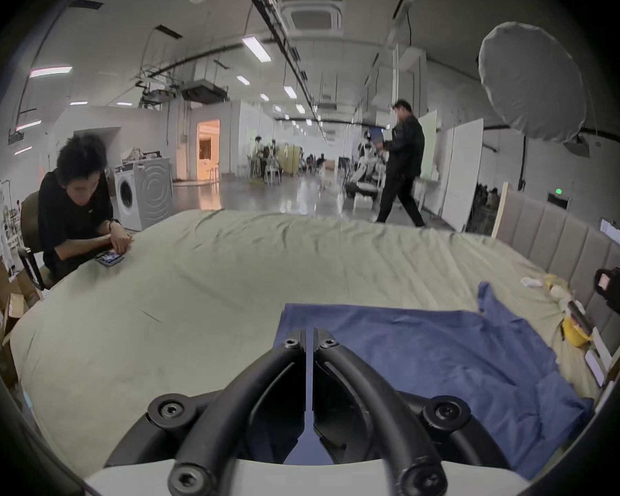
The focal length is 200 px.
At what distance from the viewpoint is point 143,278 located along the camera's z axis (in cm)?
38.3

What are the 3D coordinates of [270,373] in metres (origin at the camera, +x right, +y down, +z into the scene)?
(-0.015, 0.050, 0.067)

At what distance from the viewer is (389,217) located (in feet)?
9.81

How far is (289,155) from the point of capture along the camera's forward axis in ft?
21.21

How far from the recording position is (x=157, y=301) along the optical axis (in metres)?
0.33

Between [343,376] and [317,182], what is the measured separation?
625.9 centimetres

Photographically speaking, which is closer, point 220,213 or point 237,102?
point 220,213

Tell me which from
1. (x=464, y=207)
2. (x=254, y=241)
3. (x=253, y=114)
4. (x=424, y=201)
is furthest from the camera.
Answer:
(x=253, y=114)

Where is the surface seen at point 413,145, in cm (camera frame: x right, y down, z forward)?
(121.5, -118.9, 188.3)

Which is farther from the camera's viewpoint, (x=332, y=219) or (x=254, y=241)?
(x=332, y=219)

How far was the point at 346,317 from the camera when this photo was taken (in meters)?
0.34

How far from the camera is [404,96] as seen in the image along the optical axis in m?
4.20

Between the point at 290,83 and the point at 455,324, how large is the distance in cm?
791.3

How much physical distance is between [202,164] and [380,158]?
6.04 meters

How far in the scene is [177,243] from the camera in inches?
22.82

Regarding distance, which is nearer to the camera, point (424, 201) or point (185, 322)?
point (185, 322)

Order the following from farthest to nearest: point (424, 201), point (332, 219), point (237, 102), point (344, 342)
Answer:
point (237, 102)
point (424, 201)
point (332, 219)
point (344, 342)

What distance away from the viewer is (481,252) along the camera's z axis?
0.68 m

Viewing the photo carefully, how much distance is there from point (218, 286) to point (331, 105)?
26.324 feet

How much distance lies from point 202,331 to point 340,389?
0.31m

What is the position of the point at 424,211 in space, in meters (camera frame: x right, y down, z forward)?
(2.416, -0.765, 3.619)

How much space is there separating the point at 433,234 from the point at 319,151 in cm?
679.7

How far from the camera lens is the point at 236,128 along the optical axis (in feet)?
18.37
